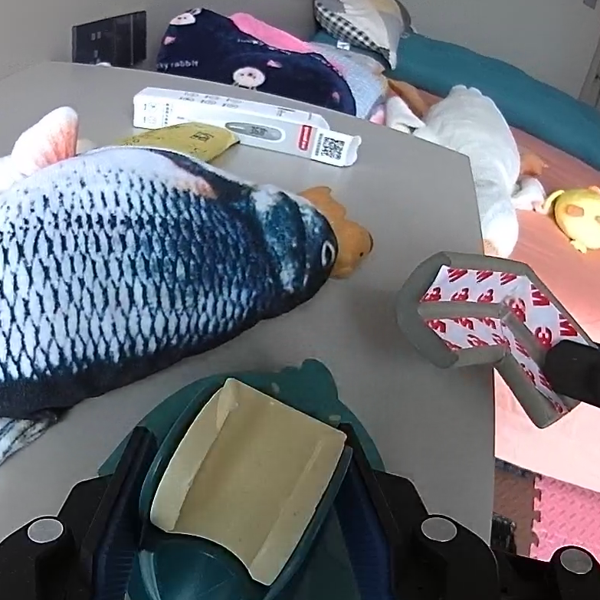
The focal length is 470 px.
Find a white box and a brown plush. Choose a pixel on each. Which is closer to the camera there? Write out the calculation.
White box: pixel (262, 125), depth ≈ 31.9 cm
Brown plush: pixel (355, 242), depth ≈ 22.5 cm
Compare the depths: 22.5 < 31.9
Closer to the camera: brown plush
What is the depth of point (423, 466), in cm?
16.4
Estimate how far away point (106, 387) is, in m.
0.155
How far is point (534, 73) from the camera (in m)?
2.186
